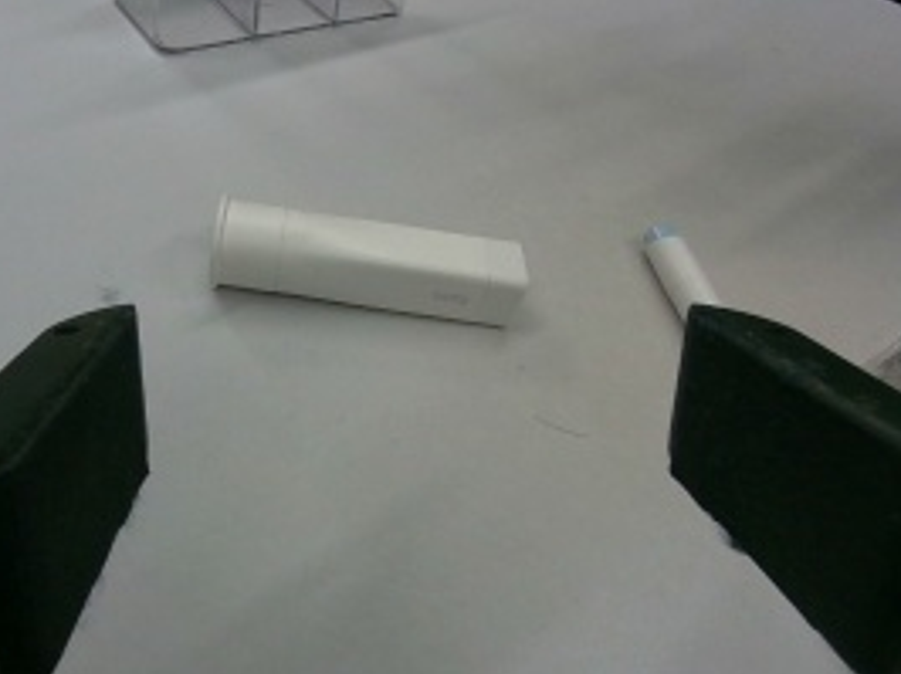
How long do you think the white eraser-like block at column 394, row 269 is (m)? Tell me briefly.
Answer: Probably 0.086 m.
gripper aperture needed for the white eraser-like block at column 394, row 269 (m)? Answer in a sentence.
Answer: I'd put it at 0.022 m.
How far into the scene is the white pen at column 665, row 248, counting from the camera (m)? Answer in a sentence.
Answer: It's 0.241 m away.
